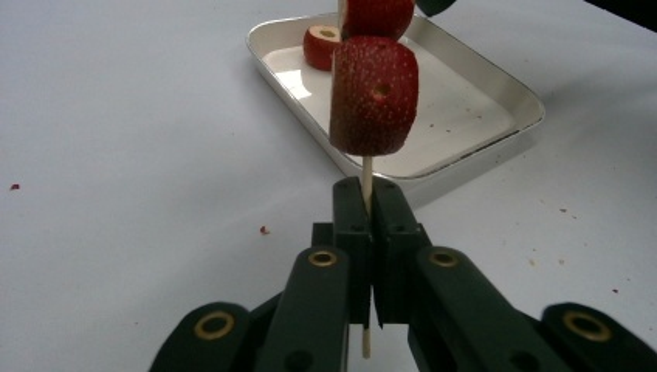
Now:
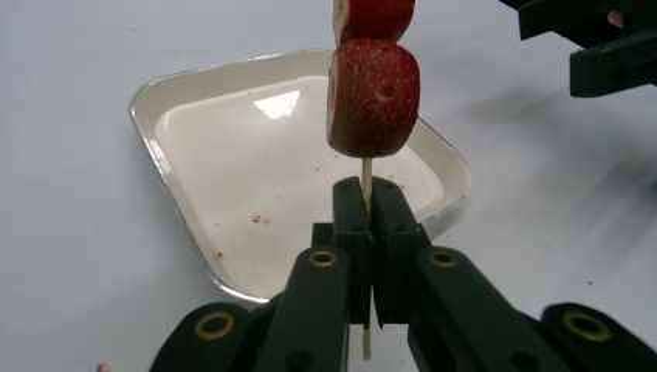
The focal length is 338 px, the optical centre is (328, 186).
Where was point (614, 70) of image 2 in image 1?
moved
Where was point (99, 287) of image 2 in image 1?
[246, 176]
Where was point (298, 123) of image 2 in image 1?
hidden
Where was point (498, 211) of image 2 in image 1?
[565, 141]
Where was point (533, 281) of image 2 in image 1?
[606, 193]
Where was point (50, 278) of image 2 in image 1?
[206, 168]
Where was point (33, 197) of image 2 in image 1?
[176, 112]
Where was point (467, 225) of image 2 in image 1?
[539, 149]
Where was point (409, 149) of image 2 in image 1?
[479, 90]
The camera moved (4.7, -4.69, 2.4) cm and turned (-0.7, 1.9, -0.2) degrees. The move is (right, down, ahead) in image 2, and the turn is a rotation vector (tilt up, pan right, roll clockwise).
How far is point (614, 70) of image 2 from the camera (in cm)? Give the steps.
In image 1: it moved, so can't triangulate
Depth: about 15.2 cm
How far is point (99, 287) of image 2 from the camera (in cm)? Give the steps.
In image 1: (246, 176)
Lens distortion: small
Without the rotation = (246, 176) rotated by (0.7, -1.9, 0.2) degrees = (234, 171)
Parallax in x = 234 - 99 = 135 px
Pixels from centre = 234 - 328 = -94 px
Depth = (focal length * move right - pixels from centre * move ahead) / parallax = (338 * 4.7 - (-94) * 2.4) / 135 = (1588.6 - (-225.6)) / 135 = 1814.2 / 135 = 13.4 cm
